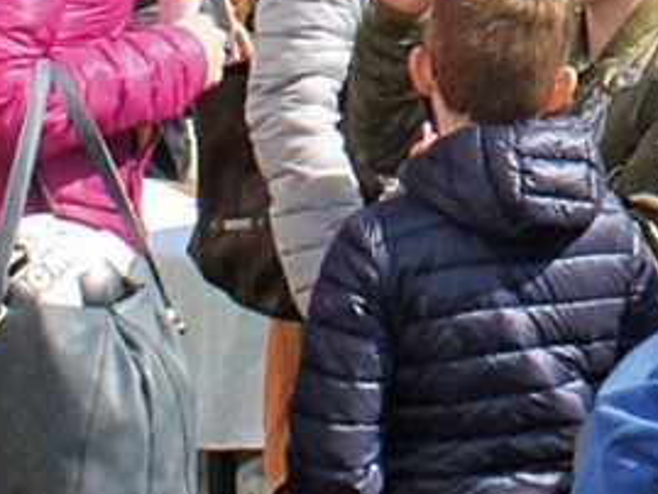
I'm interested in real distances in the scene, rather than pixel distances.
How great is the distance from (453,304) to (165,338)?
1.16 ft

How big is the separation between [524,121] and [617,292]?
9.8 inches

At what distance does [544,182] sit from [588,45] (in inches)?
29.8

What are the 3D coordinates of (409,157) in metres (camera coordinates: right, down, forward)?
(0.10, -0.12, 3.77)

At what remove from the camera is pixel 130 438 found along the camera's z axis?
138 inches

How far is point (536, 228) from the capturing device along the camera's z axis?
3.58 metres

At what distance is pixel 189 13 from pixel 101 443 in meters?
0.66

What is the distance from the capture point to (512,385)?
3629mm

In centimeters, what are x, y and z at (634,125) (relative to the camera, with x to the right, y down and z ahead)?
(44, -17, 415)

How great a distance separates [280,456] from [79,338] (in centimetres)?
100

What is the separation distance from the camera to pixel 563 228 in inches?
142

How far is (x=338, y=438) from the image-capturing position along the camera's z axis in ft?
11.8

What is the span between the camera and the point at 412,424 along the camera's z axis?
3.66 metres

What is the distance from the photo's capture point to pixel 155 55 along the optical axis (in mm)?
3740

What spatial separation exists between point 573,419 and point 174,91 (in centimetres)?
66

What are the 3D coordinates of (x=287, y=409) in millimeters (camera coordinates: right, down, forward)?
(-56, 224, 4052)

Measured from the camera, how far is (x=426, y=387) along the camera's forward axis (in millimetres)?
3632

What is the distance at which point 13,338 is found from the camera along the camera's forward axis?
3.44 metres
